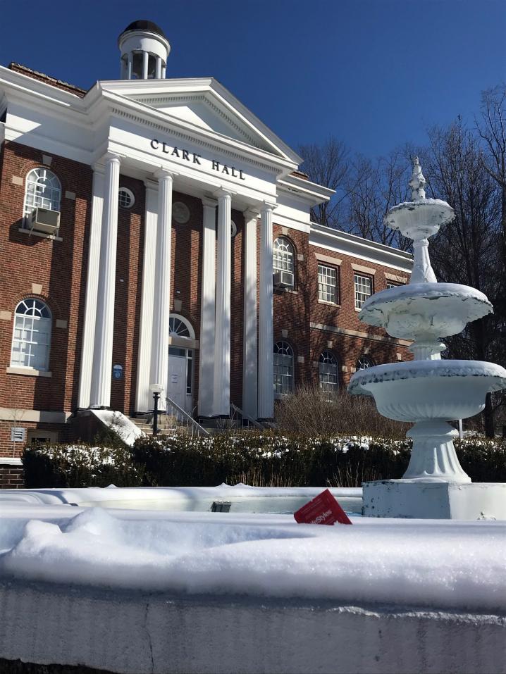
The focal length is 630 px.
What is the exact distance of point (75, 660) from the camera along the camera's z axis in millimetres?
1830

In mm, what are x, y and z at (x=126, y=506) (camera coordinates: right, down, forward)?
(-1313, 1755, 6492)

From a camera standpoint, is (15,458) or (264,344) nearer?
(15,458)

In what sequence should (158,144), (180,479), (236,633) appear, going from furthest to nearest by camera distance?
(158,144) → (180,479) → (236,633)

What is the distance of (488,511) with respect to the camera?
6.04 metres

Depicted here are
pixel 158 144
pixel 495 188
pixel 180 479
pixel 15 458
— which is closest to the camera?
pixel 180 479

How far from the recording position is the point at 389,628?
161 centimetres

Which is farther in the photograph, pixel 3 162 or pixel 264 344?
pixel 264 344

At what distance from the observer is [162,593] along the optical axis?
5.76ft

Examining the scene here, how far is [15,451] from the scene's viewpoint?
1727cm

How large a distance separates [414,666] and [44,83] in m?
20.5

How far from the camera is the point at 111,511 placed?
3.17 metres

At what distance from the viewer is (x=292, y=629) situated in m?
1.65

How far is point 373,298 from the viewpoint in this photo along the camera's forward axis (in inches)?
272

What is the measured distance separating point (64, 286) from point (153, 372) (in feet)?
12.4

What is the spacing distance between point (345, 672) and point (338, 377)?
25.3 m

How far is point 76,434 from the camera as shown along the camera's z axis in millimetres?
17688

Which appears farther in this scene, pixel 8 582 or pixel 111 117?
pixel 111 117

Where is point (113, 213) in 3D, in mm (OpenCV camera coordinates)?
(-4231, -3751, 18922)

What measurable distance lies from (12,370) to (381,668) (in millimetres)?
17727

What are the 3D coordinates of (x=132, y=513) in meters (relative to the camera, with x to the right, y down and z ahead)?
(-0.59, 0.86, 3.04)

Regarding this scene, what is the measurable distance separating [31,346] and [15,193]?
461 cm

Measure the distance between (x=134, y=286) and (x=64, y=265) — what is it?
2.35 meters
